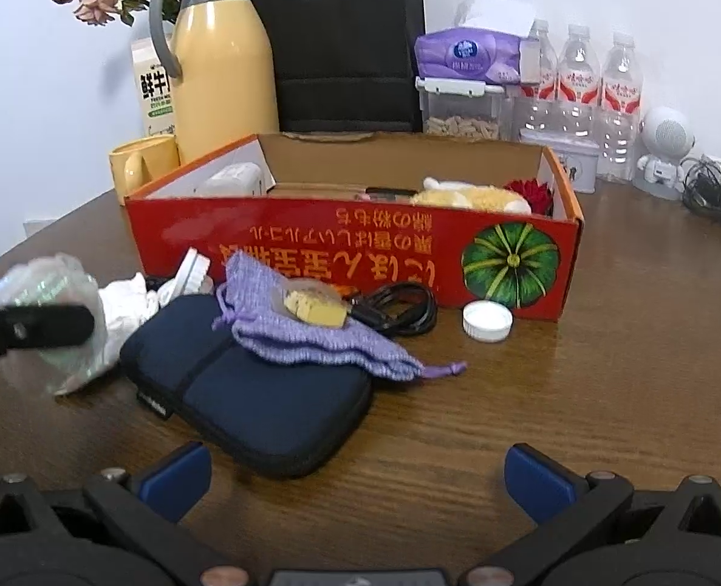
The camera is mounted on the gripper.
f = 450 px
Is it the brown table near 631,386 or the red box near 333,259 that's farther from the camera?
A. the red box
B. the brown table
A
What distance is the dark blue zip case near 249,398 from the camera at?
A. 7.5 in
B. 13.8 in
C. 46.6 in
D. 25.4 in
A
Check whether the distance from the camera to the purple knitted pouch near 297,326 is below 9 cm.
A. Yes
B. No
B
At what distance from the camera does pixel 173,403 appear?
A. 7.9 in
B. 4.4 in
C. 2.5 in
A
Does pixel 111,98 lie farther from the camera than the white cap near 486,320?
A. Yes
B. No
A
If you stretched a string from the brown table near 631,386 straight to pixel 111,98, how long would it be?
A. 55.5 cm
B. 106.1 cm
B
